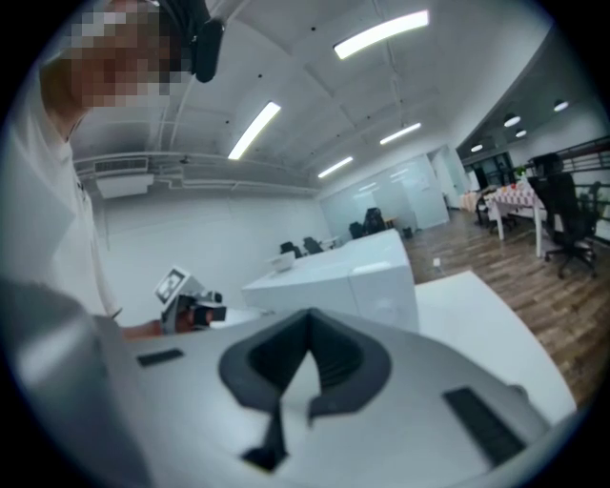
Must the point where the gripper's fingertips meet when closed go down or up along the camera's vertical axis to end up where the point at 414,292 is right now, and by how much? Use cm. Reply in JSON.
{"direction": "down", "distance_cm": 2.3}

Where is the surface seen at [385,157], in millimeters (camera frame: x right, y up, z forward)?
(2590, 2769, 4144)

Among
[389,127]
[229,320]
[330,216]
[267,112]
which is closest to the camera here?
[229,320]

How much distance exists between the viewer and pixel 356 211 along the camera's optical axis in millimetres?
5064

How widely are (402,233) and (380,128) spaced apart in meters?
3.54

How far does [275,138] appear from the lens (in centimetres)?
324.0

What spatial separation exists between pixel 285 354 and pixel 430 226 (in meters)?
5.38

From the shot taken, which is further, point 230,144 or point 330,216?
point 330,216

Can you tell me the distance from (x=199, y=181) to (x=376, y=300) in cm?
328.3

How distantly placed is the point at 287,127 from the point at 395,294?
4.02 m

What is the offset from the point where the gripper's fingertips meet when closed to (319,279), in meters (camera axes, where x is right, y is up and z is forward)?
(0.028, -0.026, 0.168)

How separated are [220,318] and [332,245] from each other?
3.89 meters

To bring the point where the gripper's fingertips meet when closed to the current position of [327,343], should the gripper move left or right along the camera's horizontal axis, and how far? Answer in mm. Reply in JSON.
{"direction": "right", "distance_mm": 18}

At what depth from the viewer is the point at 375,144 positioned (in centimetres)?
421.5

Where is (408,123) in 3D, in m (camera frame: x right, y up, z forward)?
(2.957, 3.457, 3.048)

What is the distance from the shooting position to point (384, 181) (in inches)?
170.48

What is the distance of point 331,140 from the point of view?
4090 millimetres

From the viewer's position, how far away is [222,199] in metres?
3.09

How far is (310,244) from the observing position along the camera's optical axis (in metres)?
3.83

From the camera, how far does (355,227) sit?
16.732 feet

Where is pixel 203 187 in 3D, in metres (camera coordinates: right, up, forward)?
(-2.193, 1.083, 2.492)

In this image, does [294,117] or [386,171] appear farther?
[386,171]

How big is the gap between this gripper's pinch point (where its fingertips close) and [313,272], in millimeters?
238

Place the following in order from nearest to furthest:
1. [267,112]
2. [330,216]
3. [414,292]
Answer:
[414,292]
[267,112]
[330,216]

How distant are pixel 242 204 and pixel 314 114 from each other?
286.1 centimetres

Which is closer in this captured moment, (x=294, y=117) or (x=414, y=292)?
(x=414, y=292)

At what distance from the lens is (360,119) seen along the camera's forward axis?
3317mm
